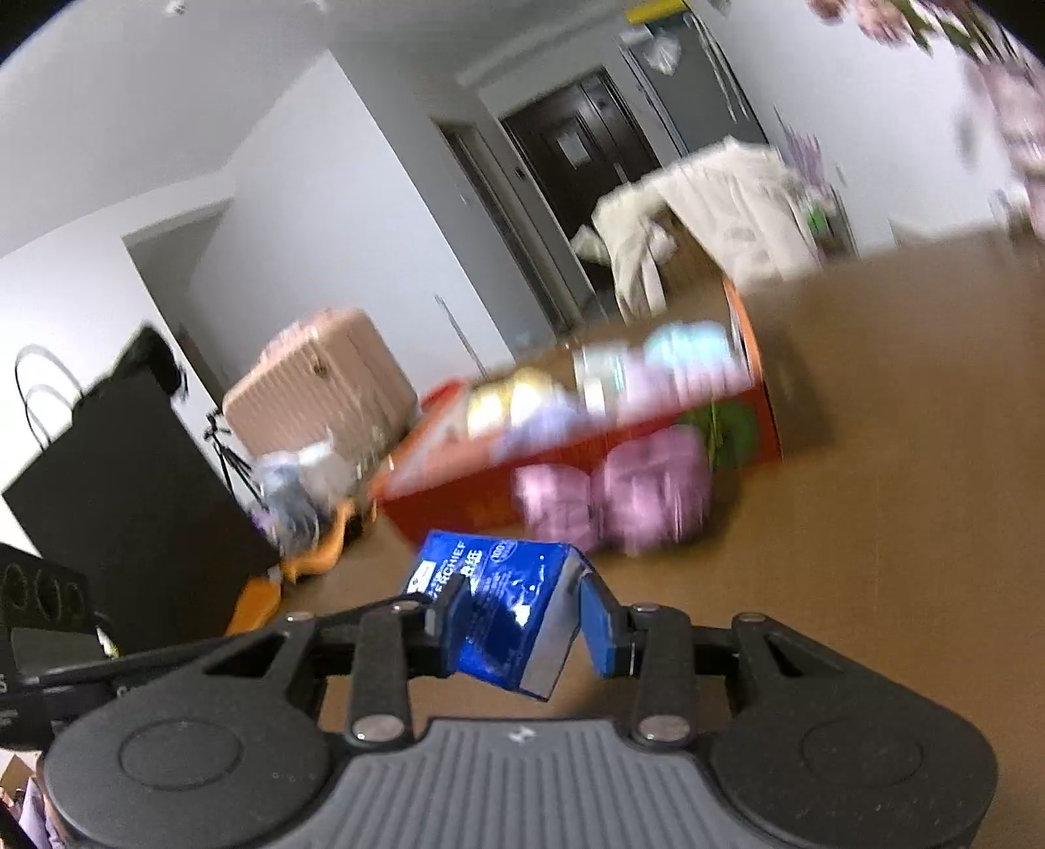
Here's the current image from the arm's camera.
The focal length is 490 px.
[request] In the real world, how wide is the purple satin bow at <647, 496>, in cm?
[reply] Approx. 5.9 cm
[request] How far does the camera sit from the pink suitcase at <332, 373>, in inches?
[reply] Approx. 26.7 in
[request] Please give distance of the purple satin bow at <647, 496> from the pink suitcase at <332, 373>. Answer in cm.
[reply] Approx. 57.1 cm
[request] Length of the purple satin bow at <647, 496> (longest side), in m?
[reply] Approx. 0.119 m
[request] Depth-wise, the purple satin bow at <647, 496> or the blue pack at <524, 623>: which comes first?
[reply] The blue pack
